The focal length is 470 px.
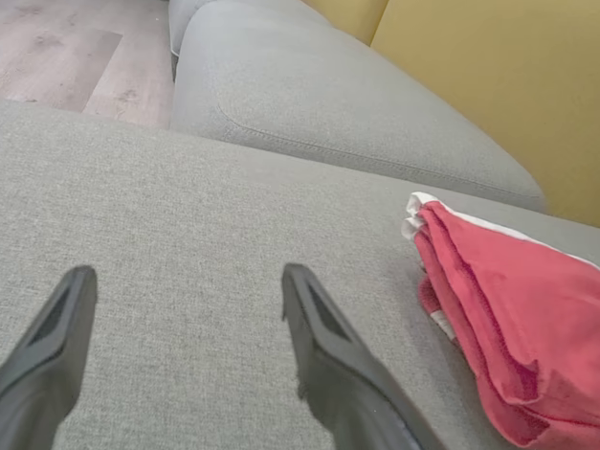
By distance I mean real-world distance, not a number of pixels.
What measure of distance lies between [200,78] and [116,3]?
2400 millimetres

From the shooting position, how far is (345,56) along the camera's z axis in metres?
1.12

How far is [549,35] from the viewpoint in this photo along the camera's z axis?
98.1 cm

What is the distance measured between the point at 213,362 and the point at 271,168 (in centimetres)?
24.2

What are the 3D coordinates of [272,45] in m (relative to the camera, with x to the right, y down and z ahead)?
(-0.057, -0.362, 0.970)

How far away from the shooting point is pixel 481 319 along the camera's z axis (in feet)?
0.82

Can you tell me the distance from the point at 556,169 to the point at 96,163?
0.80m

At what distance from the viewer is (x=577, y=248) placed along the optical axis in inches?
19.85

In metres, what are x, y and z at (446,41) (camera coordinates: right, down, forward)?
(0.353, -0.455, 1.284)

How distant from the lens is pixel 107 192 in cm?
29.2

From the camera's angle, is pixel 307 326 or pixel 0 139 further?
pixel 0 139

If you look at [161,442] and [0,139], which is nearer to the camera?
[161,442]

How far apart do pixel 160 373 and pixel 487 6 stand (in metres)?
1.22

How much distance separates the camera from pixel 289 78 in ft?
2.60

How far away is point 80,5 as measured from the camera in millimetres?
2424

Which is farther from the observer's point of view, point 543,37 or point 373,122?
point 543,37

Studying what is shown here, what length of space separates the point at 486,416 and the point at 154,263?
18.5 cm

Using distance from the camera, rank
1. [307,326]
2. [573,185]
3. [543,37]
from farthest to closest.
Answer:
[543,37] → [573,185] → [307,326]

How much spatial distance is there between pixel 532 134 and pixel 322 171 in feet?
2.09

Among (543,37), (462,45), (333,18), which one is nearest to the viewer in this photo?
(543,37)

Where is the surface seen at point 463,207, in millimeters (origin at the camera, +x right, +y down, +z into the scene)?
(154, -16, 501)

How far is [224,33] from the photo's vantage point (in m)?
1.04

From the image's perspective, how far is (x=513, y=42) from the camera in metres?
1.07
